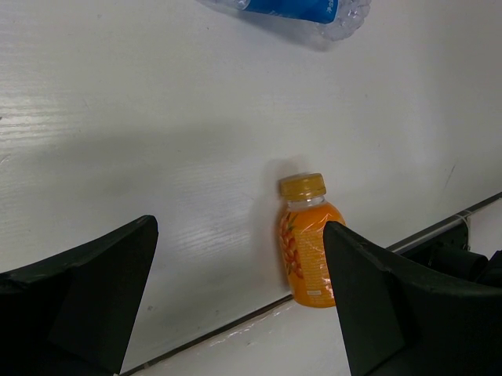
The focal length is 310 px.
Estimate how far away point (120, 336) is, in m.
0.111
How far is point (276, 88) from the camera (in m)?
0.283
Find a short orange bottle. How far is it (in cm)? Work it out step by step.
Location: (307, 251)
Opposite edges: (308, 306), (313, 174)
Size in the image = sqrt((313 - 308)^2 + (306 - 174)^2) = 132 px
Physical size: about 11.8 cm
Depth = focal length * physical size / size in the image = 310 * 11.8 / 132 = 27.7 cm
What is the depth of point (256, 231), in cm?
29.0
